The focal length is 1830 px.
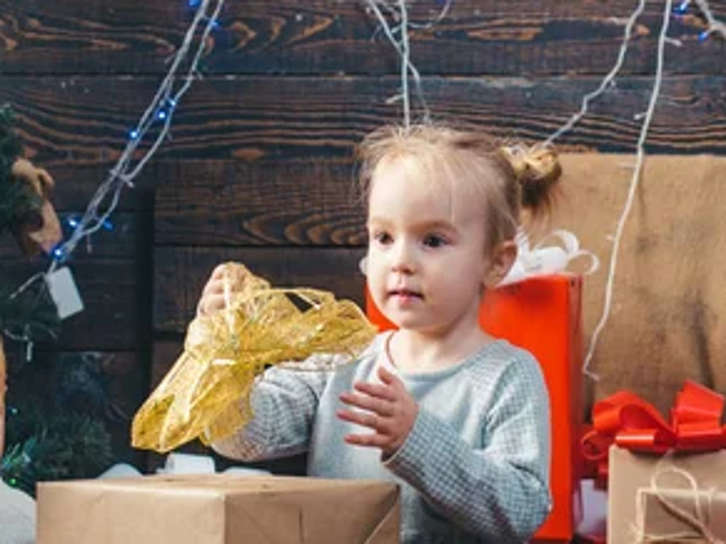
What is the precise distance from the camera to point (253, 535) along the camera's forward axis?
4.99 ft

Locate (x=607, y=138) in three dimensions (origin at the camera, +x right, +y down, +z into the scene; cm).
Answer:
(43, -23, 320)

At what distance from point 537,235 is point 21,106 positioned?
0.95m

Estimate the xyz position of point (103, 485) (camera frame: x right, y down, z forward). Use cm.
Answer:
(-23, 19, 161)

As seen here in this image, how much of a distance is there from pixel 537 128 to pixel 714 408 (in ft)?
3.10

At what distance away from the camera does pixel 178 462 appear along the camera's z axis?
236 cm

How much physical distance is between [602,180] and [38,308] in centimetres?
96

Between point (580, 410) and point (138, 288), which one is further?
point (138, 288)

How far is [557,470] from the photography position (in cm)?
253

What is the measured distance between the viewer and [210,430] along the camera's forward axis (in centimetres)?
185

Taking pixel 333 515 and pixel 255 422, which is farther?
pixel 255 422

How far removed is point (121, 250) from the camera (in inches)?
127

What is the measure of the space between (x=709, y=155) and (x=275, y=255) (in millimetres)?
770

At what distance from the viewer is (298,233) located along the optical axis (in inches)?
126

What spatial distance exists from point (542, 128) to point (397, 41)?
30 centimetres

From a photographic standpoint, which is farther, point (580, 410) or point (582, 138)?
point (582, 138)

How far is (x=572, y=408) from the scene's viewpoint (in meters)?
2.59

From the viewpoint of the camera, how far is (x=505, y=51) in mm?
3209

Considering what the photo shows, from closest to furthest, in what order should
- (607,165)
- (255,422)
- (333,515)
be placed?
(333,515) → (255,422) → (607,165)

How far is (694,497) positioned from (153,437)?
0.56 meters

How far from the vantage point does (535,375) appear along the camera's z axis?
2.05 meters

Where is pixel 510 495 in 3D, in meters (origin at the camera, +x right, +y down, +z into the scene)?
(0.15, 0.23, 1.88)

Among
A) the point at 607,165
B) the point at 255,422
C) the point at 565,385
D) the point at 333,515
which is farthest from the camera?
the point at 607,165
